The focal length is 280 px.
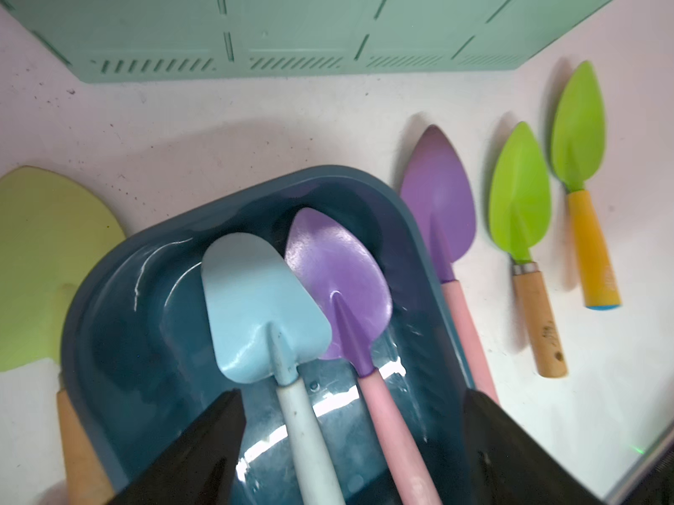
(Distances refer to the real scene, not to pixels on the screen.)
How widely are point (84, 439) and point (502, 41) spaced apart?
34.4 centimetres

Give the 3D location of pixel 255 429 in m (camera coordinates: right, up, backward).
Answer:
(-0.055, -0.113, -0.196)

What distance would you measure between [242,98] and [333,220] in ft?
0.32

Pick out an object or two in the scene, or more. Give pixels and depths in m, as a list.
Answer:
- dark teal storage box [89,314]: 0.119 m

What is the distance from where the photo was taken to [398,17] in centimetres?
15.9

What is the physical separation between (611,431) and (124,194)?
0.48 metres

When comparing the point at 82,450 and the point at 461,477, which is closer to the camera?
the point at 82,450

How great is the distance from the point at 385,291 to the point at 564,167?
0.717 ft

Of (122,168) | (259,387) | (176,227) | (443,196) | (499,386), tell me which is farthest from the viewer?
(499,386)

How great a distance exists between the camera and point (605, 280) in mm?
237

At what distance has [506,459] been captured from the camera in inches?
2.70

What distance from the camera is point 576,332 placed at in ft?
0.89

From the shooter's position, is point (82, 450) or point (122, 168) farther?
point (122, 168)

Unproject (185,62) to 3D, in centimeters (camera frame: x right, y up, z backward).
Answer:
(-8.6, 10.3, -16.6)

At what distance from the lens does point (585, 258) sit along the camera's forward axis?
0.815 ft

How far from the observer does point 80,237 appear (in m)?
0.17

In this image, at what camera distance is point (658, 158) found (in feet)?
0.98

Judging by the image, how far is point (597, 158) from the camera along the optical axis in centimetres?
26.8
